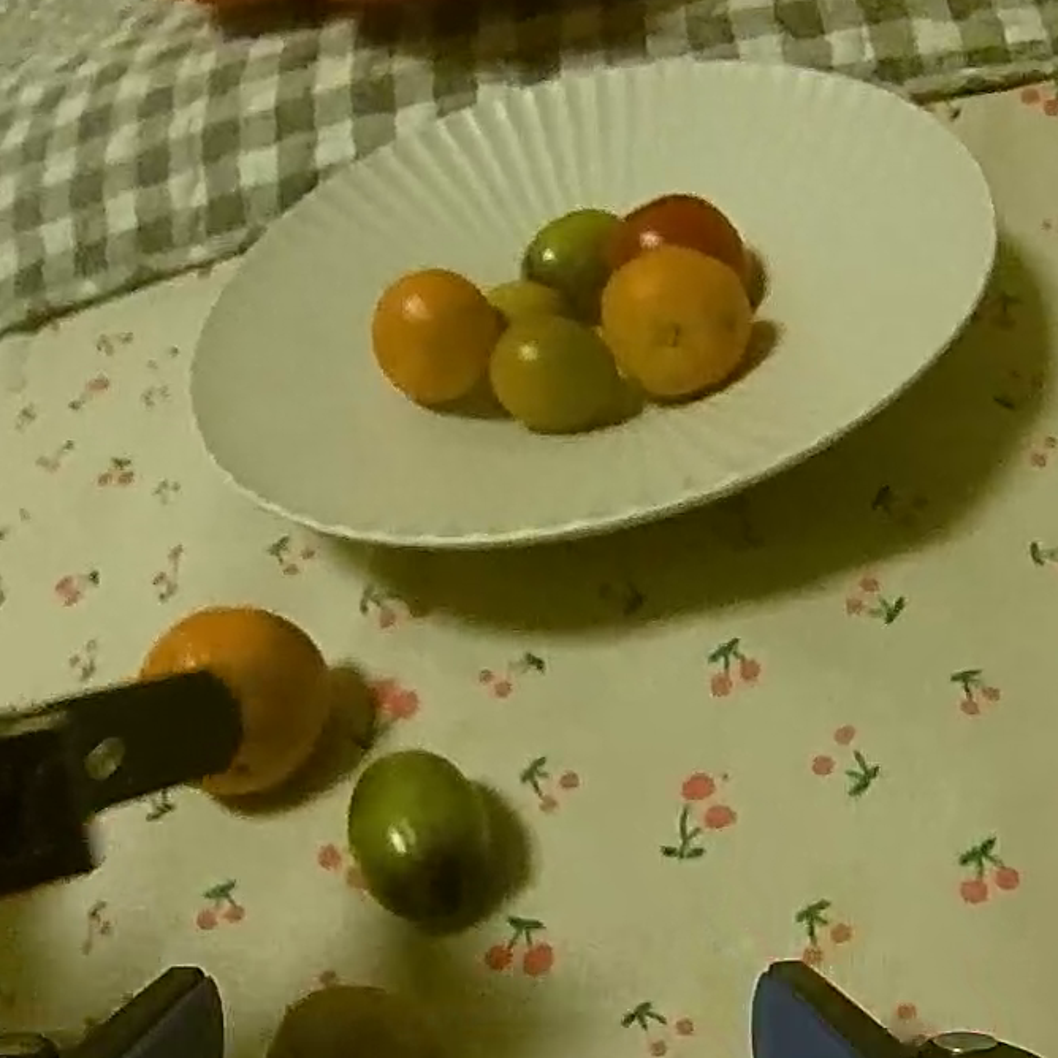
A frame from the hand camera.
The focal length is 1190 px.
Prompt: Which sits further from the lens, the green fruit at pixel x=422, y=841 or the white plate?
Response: the white plate

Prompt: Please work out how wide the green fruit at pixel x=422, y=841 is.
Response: 2.7 centimeters

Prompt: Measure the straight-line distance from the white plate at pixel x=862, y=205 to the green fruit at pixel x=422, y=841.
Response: 20.0 centimeters

